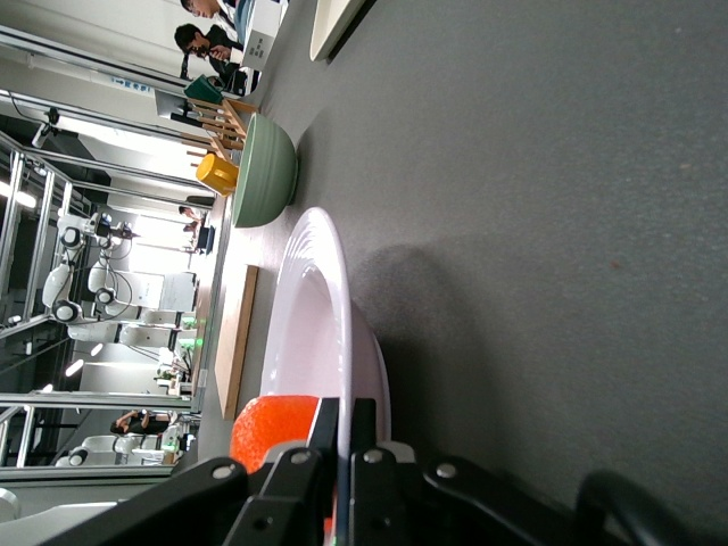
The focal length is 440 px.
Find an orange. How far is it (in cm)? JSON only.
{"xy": [269, 421], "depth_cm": 19.4}
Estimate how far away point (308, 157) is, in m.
0.45
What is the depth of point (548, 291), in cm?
12.6
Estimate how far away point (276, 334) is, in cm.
29.2
